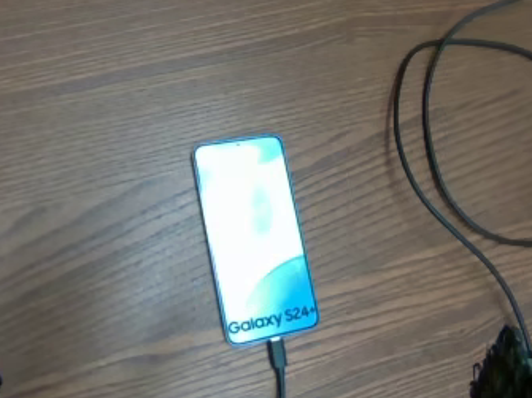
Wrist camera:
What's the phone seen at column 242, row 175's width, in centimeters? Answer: approximately 7.4 cm
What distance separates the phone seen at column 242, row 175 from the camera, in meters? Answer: approximately 0.413 m
